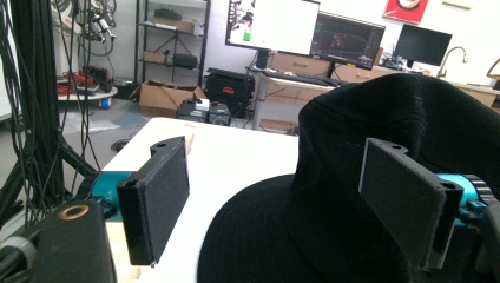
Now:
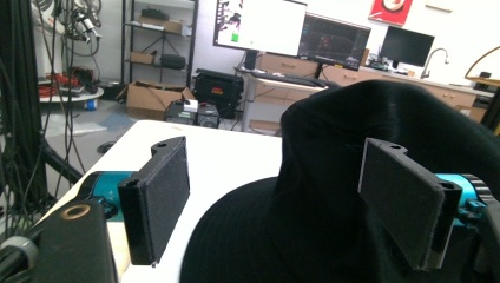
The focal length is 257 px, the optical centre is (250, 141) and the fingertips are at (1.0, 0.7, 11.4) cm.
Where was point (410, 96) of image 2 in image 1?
[438, 88]
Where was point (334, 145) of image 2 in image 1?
[355, 140]
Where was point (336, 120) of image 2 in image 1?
[358, 115]
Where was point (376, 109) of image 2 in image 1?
[401, 102]
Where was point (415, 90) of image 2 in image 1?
[442, 83]
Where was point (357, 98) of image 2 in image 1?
[380, 92]
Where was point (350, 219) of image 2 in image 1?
[372, 215]
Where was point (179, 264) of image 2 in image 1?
[195, 259]
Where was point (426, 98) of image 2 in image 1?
[454, 91]
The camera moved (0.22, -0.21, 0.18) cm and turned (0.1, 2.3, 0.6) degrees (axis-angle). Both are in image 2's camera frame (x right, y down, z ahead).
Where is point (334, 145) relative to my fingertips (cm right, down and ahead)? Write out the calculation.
Match in image 1: (355, 140)
Lens distortion: small
Without the rotation = (355, 140) rotated by (-0.1, -2.3, -0.6) degrees = (343, 139)
Disparity in x = 343 − 334 = 9 px, too small to triangulate
Depth by eye ≈ 14.6 cm
Right of the camera = (x − centre x) × depth / focal length = (334 − 250) × 14.6 / 257 = 4.8 cm
Down from the camera = (y − centre y) × depth / focal length = (145 − 141) × 14.6 / 257 = 0.2 cm
From the fingertips = (right, down, depth) − fingertips = (4.8, 0.2, 14.6) − (1.0, 0.7, 11.4) = (3.8, -0.5, 3.2) cm
Between the fingers? no
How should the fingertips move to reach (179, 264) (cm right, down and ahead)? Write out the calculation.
Match in image 1: (195, 259)
Lens distortion: small
Without the rotation = (195, 259) rotated by (-0.1, -2.3, -0.6) degrees = (185, 261)
Disparity in x = 185 − 179 = 6 px, too small to triangulate
Depth by eye ≈ 18.9 cm
Right of the camera ≈ -5.2 cm
Down from the camera ≈ 9.2 cm
From the fingertips = (right, down, depth) − fingertips = (-5.2, 9.2, 18.9) − (1.0, 0.7, 11.4) = (-6.2, 8.5, 7.5) cm
Between the fingers? no
